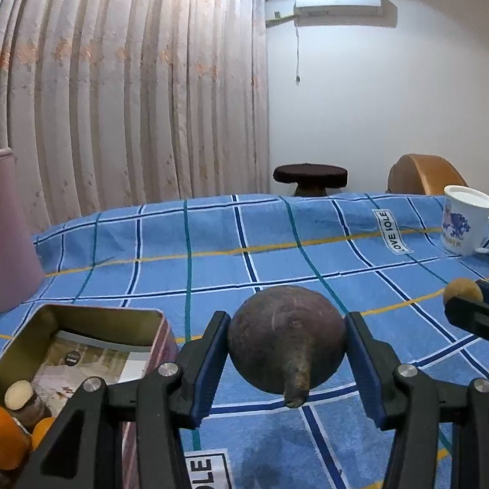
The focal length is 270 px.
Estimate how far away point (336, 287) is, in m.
0.30
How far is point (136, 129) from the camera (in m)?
1.07
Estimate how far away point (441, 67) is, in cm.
176.5
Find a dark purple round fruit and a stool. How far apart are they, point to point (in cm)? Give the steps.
Dark purple round fruit: pixel (286, 339), depth ~ 9.2 cm
Stool: pixel (312, 179), depth ~ 202.7 cm
Gap in the image plane ~ 60.8 cm
Depth gap = 202.7 - 9.2 = 193.5 cm
Distance = sqrt(gap in the image plane**2 + depth gap**2) = sqrt(60.8**2 + 193.5**2) = 202.8 cm
